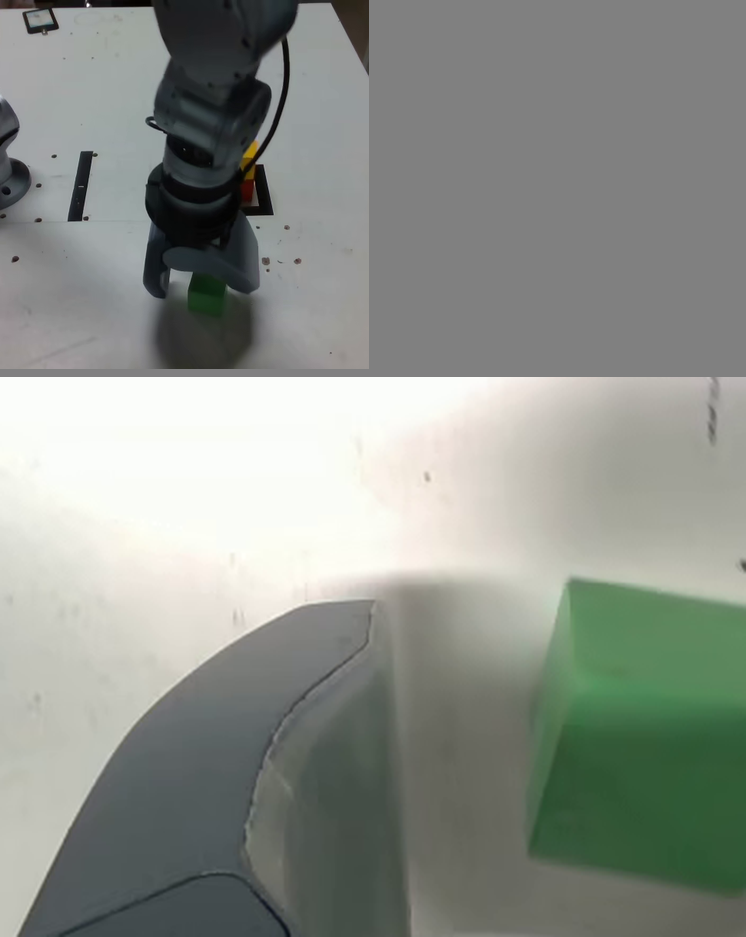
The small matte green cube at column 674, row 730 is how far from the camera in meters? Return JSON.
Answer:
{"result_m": 0.127}
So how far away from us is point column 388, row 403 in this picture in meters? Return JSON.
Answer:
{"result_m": 0.154}
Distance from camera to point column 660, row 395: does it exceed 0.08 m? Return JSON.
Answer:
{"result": true}
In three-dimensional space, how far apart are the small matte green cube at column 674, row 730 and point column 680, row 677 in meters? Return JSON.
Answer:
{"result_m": 0.009}
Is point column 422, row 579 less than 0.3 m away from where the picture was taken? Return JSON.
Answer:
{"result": true}
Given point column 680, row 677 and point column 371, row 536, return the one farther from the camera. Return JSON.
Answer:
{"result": "point column 371, row 536"}
